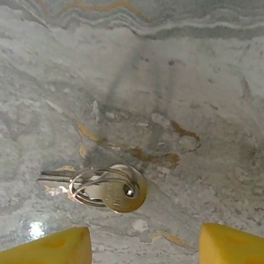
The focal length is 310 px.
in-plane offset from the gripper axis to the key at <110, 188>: 12 mm left / 5 mm up
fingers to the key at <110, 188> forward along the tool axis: 19 mm
